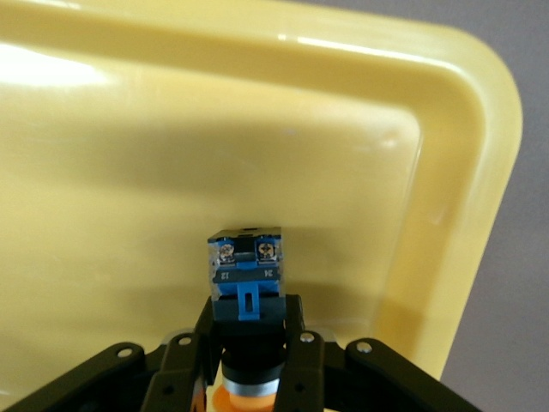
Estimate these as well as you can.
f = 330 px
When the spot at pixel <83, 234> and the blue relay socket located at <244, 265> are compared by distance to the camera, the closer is the blue relay socket located at <244, 265>.
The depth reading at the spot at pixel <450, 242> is 125mm.
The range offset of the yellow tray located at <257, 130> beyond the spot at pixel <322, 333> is 24mm.
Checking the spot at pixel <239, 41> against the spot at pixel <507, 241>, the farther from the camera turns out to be the spot at pixel <507, 241>.
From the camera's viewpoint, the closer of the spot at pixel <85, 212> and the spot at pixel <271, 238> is the spot at pixel <271, 238>.
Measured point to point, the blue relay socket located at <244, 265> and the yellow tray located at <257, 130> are 59mm apart.
